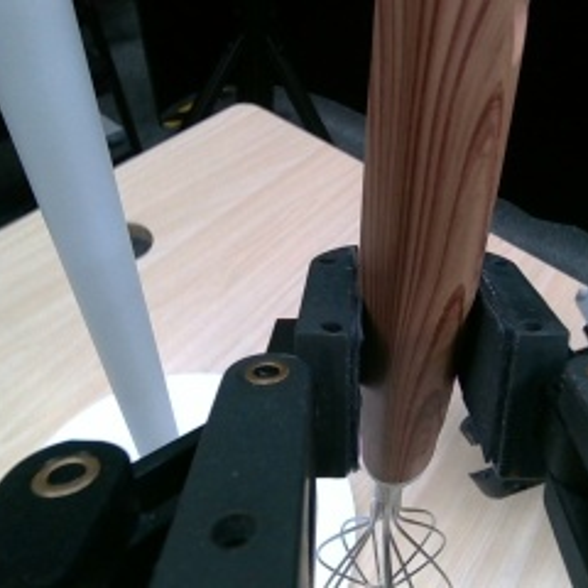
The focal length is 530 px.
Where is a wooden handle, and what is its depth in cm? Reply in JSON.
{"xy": [449, 42], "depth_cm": 6.7}
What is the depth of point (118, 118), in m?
1.477
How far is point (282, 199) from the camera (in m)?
0.538
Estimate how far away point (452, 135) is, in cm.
7.3
